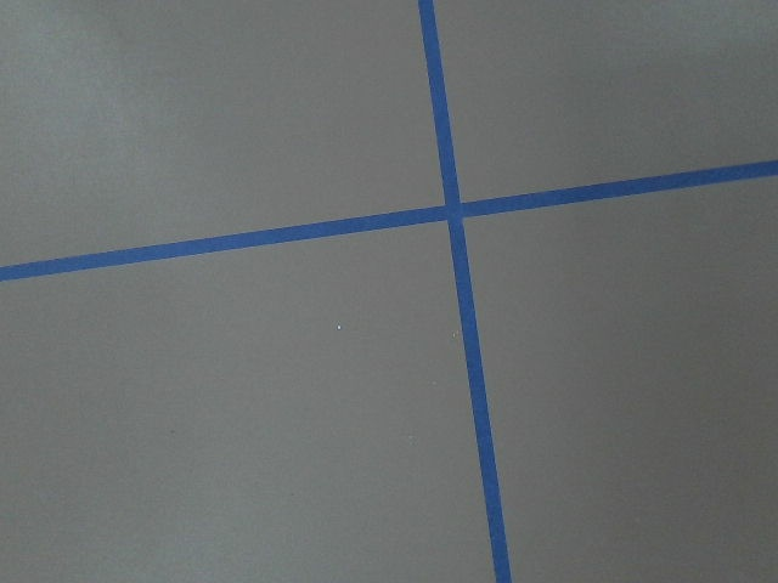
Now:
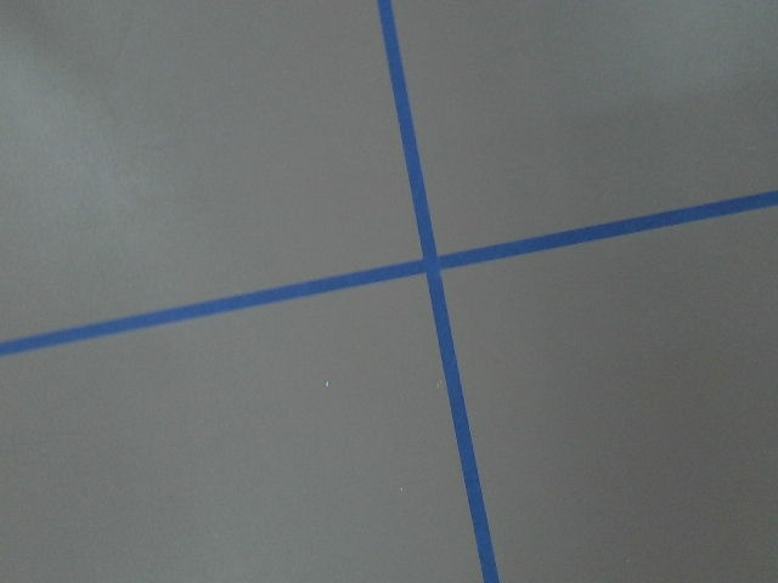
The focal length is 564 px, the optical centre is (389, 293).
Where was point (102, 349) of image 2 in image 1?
[106, 283]
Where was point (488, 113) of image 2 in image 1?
[521, 55]
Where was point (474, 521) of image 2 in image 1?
[483, 474]
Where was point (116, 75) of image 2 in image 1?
out of view
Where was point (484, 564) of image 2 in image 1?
[491, 517]
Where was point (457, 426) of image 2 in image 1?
[471, 379]
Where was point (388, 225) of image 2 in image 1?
[410, 168]
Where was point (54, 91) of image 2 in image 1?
[60, 7]
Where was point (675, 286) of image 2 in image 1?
[703, 246]
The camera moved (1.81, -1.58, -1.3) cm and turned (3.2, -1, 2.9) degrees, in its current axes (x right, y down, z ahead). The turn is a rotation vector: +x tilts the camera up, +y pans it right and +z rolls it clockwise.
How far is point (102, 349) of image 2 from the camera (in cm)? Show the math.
Match in image 1: (106, 283)
Lens distortion: small
With the camera's turn undone = (106, 283) rotated by (-3.2, 1, -2.9) degrees = (119, 328)
Disparity in y = 328 - 349 = -21 px
Pixels from centre = 328 - 293 = 35 px
Depth = (focal length * move down - pixels from centre * move ahead) / disparity = (564 * (-1.58) - 35 * (-1.3)) / (-21) = (-891.12 - (-45.5)) / (-21) = -845.62 / (-21) = 40.3 cm
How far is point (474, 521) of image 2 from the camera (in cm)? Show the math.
Match in image 1: (483, 474)
Lens distortion: small
With the camera's turn undone = (483, 474) rotated by (-3.2, 1, -2.9) degrees = (505, 505)
Disparity in x = 505 - 474 = 31 px
Pixels from centre = 505 - 389 = 116 px
Depth = (focal length * move right - pixels from centre * move ahead) / disparity = (564 * 1.81 - 116 * (-1.3)) / 31 = (1020.84 - (-150.8)) / 31 = 1171.64 / 31 = 37.8 cm
